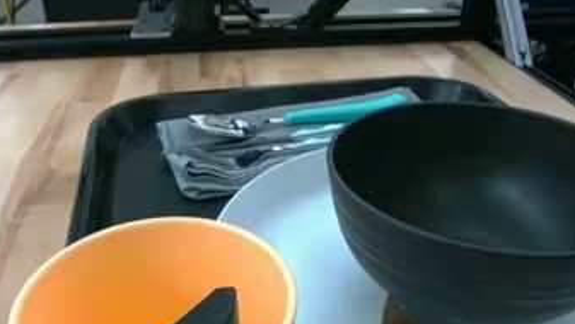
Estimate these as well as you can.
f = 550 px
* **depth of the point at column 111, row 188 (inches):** 16.1
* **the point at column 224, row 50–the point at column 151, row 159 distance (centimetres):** 31.5
